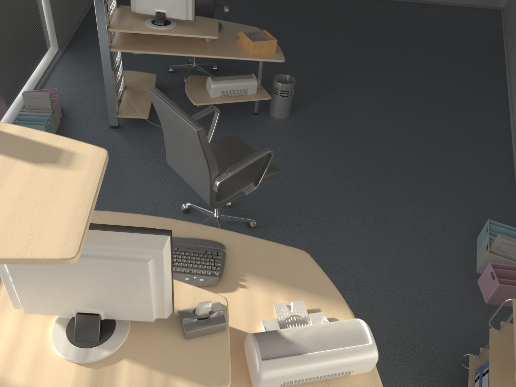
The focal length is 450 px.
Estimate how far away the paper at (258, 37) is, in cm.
376.2
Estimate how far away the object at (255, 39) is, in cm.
375.1
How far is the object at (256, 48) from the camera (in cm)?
378.7
